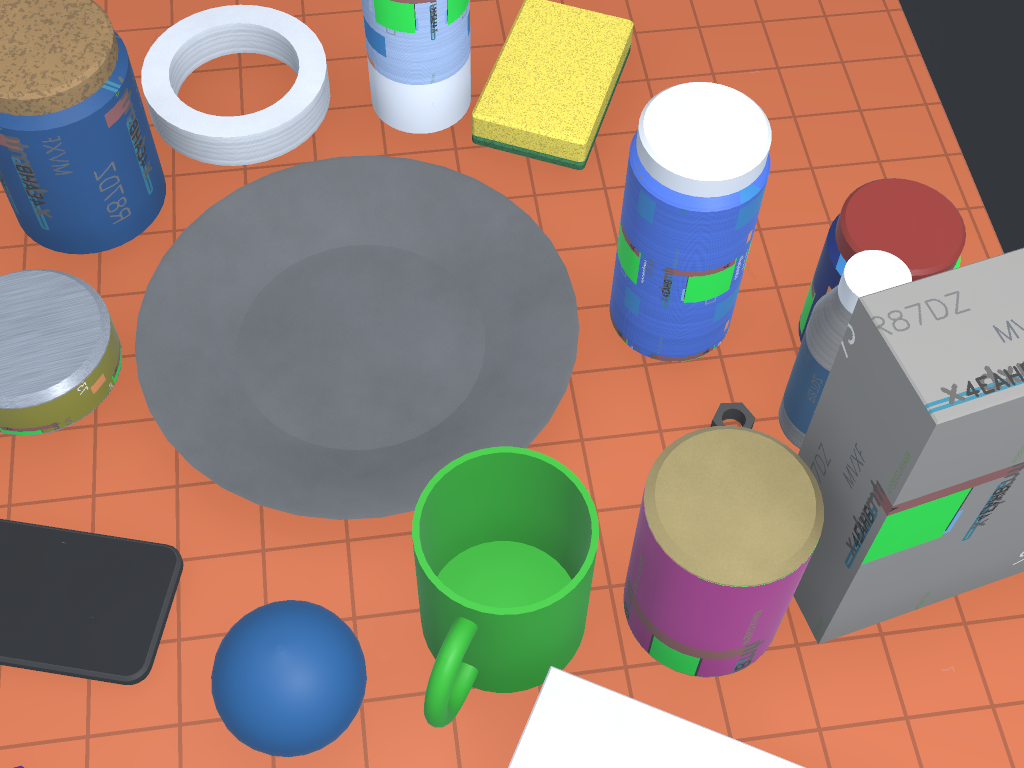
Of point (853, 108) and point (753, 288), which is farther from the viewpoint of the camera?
point (853, 108)

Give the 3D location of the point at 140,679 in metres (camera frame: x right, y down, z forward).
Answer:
(-0.169, 0.135, 0.629)

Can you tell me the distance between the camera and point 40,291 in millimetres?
706

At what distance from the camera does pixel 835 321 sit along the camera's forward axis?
0.625 metres

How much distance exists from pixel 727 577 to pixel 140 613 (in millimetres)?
277

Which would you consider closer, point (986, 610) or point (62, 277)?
point (986, 610)

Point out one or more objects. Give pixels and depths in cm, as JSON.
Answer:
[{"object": "mug", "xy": [501, 558], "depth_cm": 66.4}, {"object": "ball", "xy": [288, 678], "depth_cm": 56.7}]

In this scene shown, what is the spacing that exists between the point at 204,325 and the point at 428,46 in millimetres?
196

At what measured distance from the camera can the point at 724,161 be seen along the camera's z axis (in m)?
0.610

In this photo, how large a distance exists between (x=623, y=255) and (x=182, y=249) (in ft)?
0.783

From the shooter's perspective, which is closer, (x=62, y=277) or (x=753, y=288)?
(x=62, y=277)

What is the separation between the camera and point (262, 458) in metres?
0.682

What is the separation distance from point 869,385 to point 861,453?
0.036 meters

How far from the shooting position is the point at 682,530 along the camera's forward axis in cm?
55.5

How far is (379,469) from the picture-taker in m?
0.683

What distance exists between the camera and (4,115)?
673 mm

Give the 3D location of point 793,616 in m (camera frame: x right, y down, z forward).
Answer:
(0.134, 0.110, 0.654)

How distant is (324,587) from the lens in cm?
65.9
